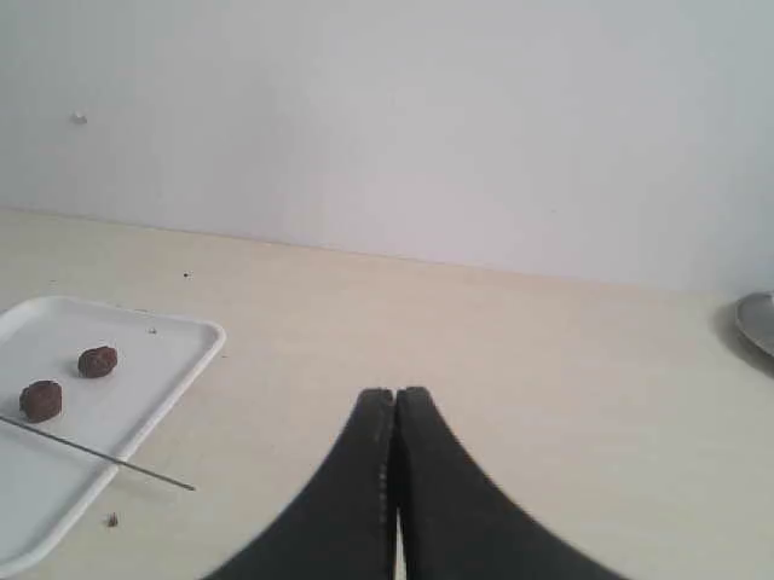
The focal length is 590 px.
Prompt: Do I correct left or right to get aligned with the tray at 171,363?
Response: Left.

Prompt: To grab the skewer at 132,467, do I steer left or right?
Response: Left.

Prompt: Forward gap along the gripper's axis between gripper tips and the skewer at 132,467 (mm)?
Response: About 209 millimetres.

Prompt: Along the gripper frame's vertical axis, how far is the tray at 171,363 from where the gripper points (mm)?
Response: 164 millimetres down.

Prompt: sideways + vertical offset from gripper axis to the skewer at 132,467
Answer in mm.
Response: 157 millimetres left, 175 millimetres down.

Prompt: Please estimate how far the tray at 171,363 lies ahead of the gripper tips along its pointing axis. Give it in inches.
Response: About 12.6 inches.

